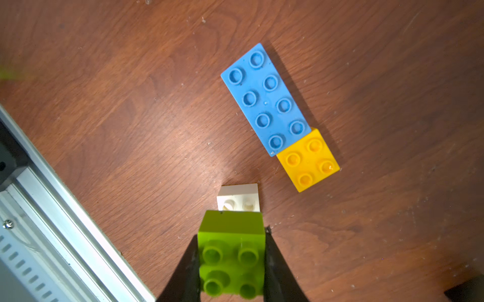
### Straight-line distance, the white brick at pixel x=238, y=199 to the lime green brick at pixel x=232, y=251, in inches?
1.9in

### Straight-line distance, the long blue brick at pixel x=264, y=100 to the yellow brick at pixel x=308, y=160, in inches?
1.9in

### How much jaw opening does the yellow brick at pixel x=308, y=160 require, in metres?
0.031m

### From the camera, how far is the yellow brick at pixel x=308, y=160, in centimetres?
11.4cm

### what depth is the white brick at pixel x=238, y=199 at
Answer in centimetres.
12.7cm

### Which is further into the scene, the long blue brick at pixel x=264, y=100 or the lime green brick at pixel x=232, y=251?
the long blue brick

